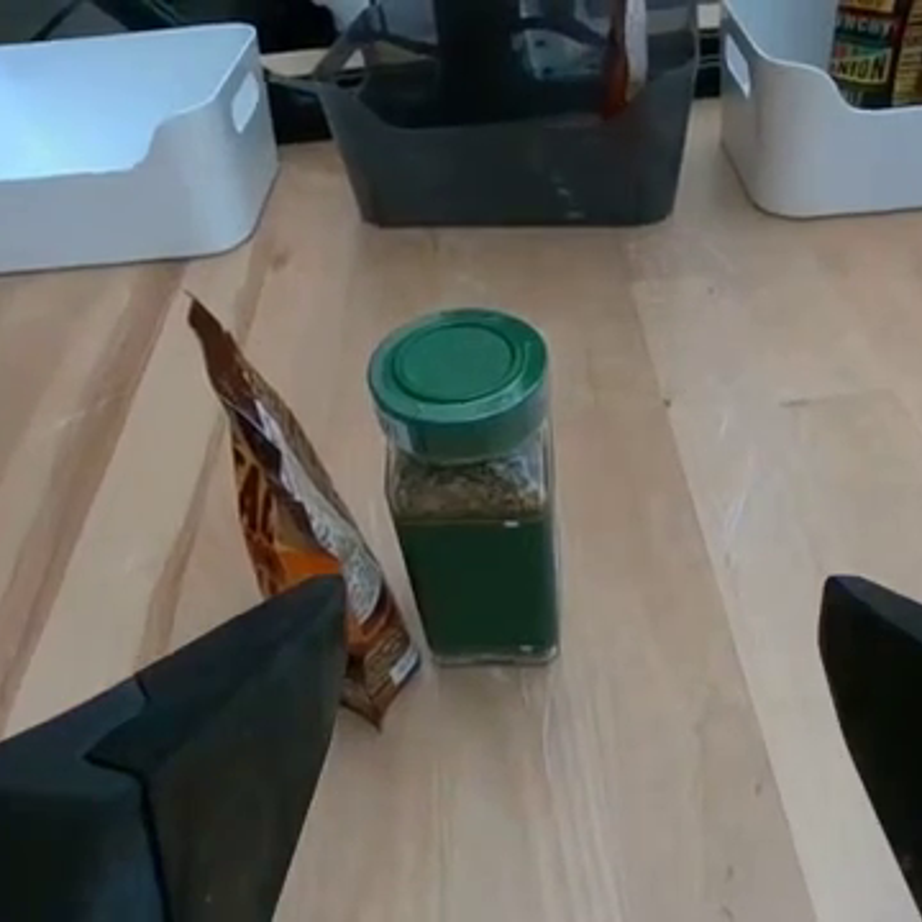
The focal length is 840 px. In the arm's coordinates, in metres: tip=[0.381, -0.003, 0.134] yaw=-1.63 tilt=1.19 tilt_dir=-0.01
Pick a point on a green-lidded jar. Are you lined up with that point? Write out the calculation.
Green-lidded jar: pixel (462, 487)
Going straight down, the gripper lands: below the picture
Gap right in the picture ≈ -0.029 m
Gap up in the picture ≈ 0.081 m
Picture right, in the arm's axes = (cos(yaw), sin(yaw)) = (cos(-1.63), sin(-1.63)) = (-0.059, -0.998)
Picture up, in the arm's axes = (-sin(yaw), cos(yaw)) = (0.998, -0.059)
Move = gap right * picture right + gap up * picture up = -0.029 * (-0.059, -0.998) + 0.081 * (0.998, -0.059) = (0.083, 0.024) m
New position = tip + move = (0.381, -0.003) + (0.083, 0.024) = (0.464, 0.021) m
Length of the move = sqrt(0.083^2 + 0.024^2) = 0.086 m
Lined up (within 0.02 m)? 0.086 >= 0.02, so no
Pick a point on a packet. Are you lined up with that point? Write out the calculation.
Packet: pixel (298, 554)
Going straight down, the gripper lands: below the picture
Gap right in the picture ≈ -0.068 m
Gap up in the picture ≈ 0.064 m
Picture right, in the arm's axes = (cos(yaw), sin(yaw)) = (cos(-1.63), sin(-1.63)) = (-0.059, -0.998)
Picture up, in the arm's axes = (-sin(yaw), cos(yaw)) = (0.998, -0.059)
Move = gap right * picture right + gap up * picture up = -0.068 * (-0.059, -0.998) + 0.064 * (0.998, -0.059) = (0.068, 0.064) m
New position = tip + move = (0.381, -0.003) + (0.068, 0.064) = (0.449, 0.061) m
Length of the move = sqrt(0.068^2 + 0.064^2) = 0.093 m
Lined up (within 0.02 m)? 0.093 >= 0.02, so no
